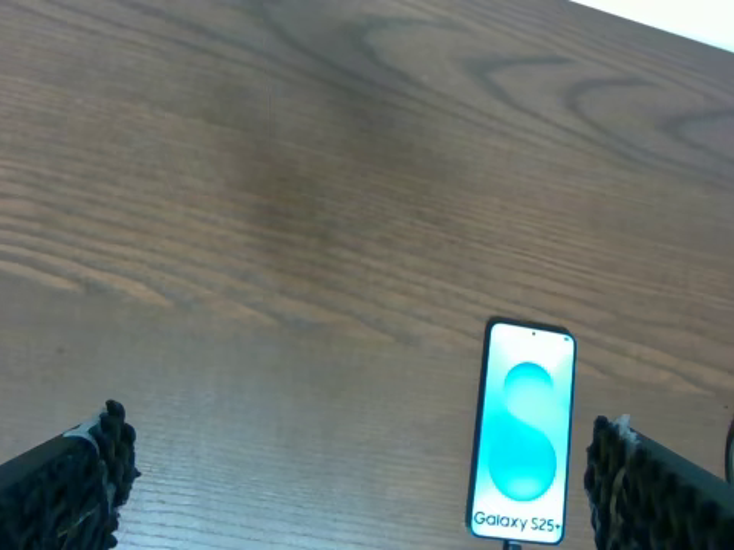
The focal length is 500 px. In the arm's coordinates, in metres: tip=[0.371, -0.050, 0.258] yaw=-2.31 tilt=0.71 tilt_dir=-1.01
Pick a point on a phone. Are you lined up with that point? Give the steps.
Phone: at (519, 474)
Where the gripper would land if lowered vertically: (276, 405)
Gap right in the image ≈ 0.182 m
Gap up in the image ≈ -0.051 m
Image right, in the arm's axes = (cos(yaw), sin(yaw)) = (cos(-2.31), sin(-2.31)) = (-0.674, -0.739)
Image up, in the arm's axes = (-sin(yaw), cos(yaw)) = (0.739, -0.674)
Move = gap right × image right + gap up × image up = 0.182 × (-0.674, -0.739) + (-0.051) × (0.739, -0.674) = (-0.160, -0.100) m
Goal = tip + move = (0.371, -0.050) + (-0.160, -0.100) = (0.211, -0.150) m
Distance to move = √((-0.160)² + (-0.100)²) = 0.189 m
Lined up (within 0.02 m)? 0.189 ≥ 0.02, so no
